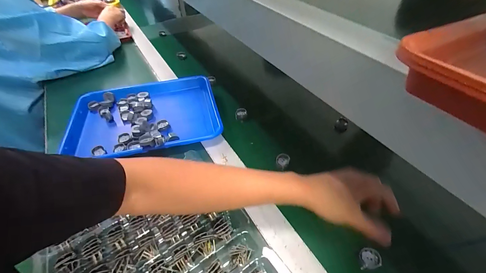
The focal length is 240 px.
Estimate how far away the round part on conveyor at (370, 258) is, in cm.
35.7
